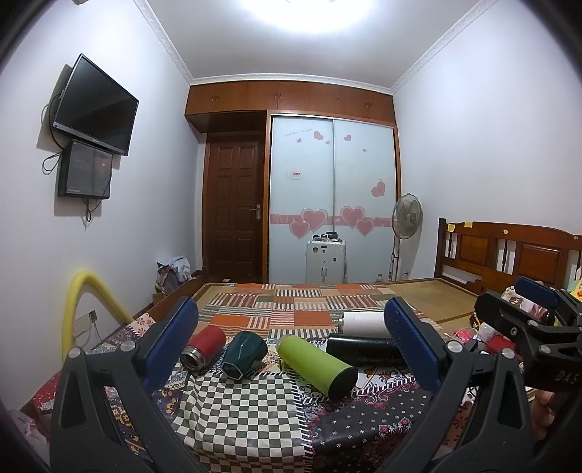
Figure out whether the spot at pixel (310, 226) or the spot at pixel (267, 398) is nearer the camera.
The spot at pixel (267, 398).
Looking at this photo, what's the depth of the spot at pixel (323, 290)? No need to be exact. Say it as you would aloud.
One hundred forty-six centimetres.
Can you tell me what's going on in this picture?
A gripper with blue pads reaches into a tall white-walled room where several rounded objects in red, green, black and white lie on patterned cloths.
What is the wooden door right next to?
A wardrobe with pale doors
Give the depth of the patchwork cloth @ (239, 411) relative to the camera. No need to be exact. Say it as you would aloud.
Twenty-six centimetres.
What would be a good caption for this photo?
A gripper's view of colourful objects scattered over patterned cloths in a home.
depth of the spot at pixel (352, 275)
No need to be exact. Say it as you would aloud.
Two hundred forty-three centimetres.
